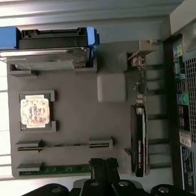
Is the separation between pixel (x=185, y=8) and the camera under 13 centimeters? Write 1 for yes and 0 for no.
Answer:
0
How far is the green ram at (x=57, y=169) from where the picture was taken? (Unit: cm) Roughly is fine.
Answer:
About 35 centimeters.
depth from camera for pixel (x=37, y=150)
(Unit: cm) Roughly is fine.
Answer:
34 centimeters, roughly.
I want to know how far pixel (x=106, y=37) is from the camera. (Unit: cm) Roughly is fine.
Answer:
It's roughly 37 centimeters from the lens.
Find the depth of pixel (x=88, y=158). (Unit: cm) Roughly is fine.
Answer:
I'd estimate 36 centimeters.
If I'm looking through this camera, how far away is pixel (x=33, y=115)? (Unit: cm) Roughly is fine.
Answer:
It's 35 centimeters away.
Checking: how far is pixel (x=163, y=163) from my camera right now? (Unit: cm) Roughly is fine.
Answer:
It's 38 centimeters away.
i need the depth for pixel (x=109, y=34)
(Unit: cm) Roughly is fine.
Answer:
Looks like 37 centimeters.
